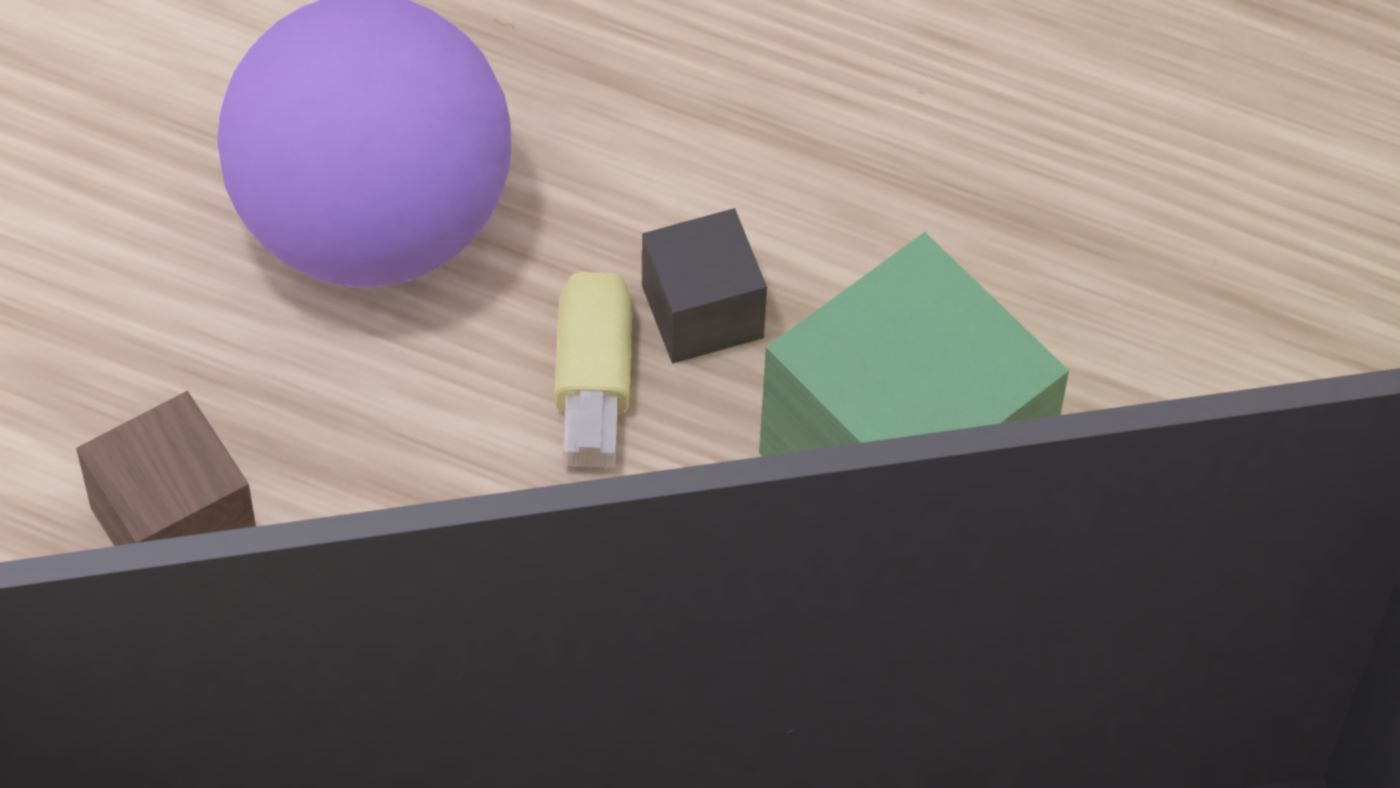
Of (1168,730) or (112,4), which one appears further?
(112,4)

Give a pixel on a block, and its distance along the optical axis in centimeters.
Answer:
(703,285), 87.7 centimeters

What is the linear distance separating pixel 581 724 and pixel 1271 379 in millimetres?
219

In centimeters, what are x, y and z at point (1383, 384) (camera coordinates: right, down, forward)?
(12.3, -0.2, 69.5)

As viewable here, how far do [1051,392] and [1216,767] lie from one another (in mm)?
88

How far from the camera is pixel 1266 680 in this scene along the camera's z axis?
79.2 cm

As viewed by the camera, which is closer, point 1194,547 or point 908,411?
point 1194,547

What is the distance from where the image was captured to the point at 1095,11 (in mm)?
946

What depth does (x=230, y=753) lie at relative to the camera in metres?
0.740

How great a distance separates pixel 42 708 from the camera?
711 millimetres

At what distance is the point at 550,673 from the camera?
73.4 cm

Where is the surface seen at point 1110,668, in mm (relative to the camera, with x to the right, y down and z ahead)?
(82, 55, 774)

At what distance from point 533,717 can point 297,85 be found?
176mm

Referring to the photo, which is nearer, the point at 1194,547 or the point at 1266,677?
the point at 1194,547

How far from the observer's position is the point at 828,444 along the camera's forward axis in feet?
2.771

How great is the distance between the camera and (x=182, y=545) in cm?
67.4

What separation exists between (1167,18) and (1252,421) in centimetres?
26.9

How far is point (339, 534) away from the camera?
676mm

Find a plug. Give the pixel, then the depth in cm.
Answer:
(593, 365), 87.7 cm
